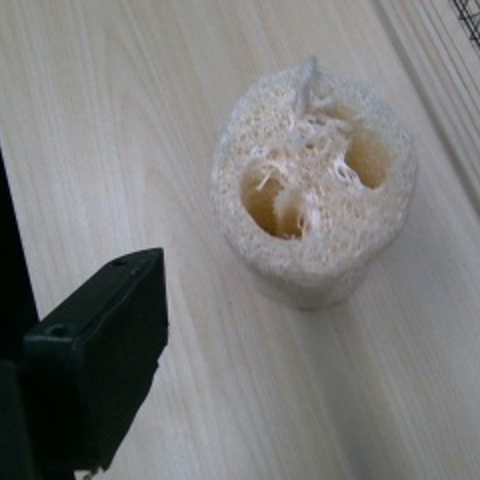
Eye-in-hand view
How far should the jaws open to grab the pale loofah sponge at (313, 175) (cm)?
Somewhere near 5.8 cm.
